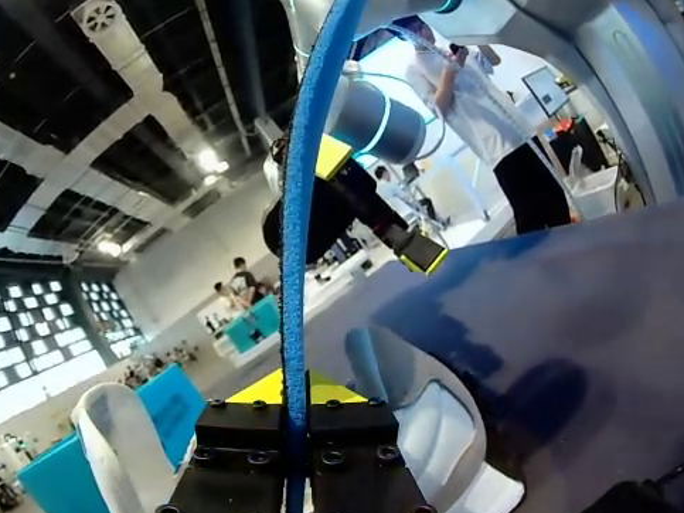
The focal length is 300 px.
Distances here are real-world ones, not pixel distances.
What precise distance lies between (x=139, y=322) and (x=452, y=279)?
24.803 ft

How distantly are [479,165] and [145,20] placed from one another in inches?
184.54

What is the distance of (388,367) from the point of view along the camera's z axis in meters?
0.108

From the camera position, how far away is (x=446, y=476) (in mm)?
89

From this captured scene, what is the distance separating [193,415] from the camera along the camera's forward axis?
47.9 cm

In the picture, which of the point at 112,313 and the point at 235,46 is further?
the point at 112,313

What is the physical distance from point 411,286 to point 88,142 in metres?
5.366

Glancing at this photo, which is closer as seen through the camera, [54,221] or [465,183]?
[465,183]

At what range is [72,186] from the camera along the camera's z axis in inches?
144.41

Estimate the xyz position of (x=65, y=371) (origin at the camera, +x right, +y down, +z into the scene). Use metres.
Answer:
(-5.586, 2.469, 3.860)

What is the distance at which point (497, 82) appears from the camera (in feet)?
7.421

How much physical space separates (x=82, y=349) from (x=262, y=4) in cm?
766.2

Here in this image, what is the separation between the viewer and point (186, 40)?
3223 millimetres

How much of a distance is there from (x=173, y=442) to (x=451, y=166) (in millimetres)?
3409

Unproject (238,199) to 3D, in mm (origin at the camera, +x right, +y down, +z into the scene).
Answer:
(-2328, -1317, 6451)

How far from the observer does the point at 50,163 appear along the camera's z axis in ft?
9.492

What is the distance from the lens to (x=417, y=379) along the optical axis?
106 millimetres

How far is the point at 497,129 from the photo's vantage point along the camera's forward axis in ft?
3.708

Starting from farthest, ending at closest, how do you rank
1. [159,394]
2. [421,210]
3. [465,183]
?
[421,210] → [465,183] → [159,394]

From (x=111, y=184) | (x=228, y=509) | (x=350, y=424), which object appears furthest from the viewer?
(x=111, y=184)

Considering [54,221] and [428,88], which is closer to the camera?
[428,88]

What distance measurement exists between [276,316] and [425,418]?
4.672 feet

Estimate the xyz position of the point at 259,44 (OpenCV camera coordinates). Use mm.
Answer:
(-1271, -3676, 4097)
